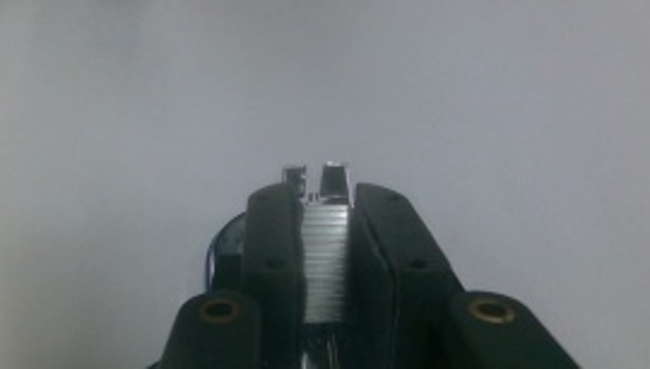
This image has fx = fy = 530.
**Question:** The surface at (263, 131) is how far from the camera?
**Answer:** 17.5 centimeters

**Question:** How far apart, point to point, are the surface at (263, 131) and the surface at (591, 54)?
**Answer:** 12.4 centimeters

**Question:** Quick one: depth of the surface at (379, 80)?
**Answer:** 18.9 centimeters

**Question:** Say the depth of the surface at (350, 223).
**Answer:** 9.4 centimeters

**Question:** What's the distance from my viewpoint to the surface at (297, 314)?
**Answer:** 7.4 centimeters

